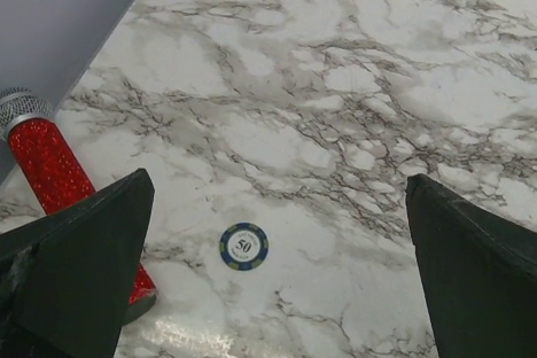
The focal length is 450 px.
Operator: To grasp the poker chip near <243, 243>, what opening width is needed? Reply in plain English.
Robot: The span of the poker chip near <243, 243> from edge to edge is 3.9 cm.
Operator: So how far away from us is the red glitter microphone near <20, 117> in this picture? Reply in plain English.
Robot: The camera is separated from the red glitter microphone near <20, 117> by 37.2 cm.
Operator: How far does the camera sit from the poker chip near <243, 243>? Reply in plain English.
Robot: The poker chip near <243, 243> has a depth from the camera of 36.9 cm.
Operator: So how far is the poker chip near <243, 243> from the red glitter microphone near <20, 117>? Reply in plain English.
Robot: The poker chip near <243, 243> and the red glitter microphone near <20, 117> sit about 21.4 cm from each other.
